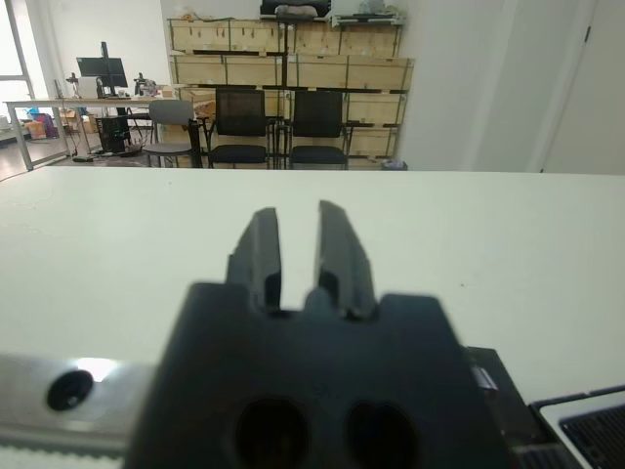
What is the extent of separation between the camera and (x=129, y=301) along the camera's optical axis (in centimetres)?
24.4

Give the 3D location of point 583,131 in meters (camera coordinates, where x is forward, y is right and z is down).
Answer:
(1.914, 1.972, -0.715)

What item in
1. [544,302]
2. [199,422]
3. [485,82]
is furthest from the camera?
[485,82]

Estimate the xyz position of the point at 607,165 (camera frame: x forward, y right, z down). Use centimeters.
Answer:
(174.4, 196.5, -44.1)

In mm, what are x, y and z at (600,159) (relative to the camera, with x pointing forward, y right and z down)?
(1806, 1977, -493)

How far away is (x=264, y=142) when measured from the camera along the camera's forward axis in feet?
8.461

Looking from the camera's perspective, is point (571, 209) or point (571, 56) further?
point (571, 56)

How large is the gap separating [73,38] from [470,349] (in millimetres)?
5363

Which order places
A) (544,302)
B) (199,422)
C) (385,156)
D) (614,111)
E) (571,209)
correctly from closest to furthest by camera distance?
(199,422) < (544,302) < (571,209) < (614,111) < (385,156)

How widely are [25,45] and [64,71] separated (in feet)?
1.630

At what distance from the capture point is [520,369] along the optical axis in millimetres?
188

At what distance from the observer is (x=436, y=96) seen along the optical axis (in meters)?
2.443

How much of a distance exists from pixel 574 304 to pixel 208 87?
9.966 feet

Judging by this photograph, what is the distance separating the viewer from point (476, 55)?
2.194 metres

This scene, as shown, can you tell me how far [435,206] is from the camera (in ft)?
1.493

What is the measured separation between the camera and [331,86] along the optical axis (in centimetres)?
266.3

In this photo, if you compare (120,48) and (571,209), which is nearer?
(571,209)

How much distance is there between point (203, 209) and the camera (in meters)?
0.424

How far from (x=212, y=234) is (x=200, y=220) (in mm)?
47

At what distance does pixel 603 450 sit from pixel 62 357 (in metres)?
0.308

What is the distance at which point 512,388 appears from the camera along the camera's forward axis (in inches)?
6.20

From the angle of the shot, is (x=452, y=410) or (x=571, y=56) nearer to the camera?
(x=452, y=410)

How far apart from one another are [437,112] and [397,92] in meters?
0.401
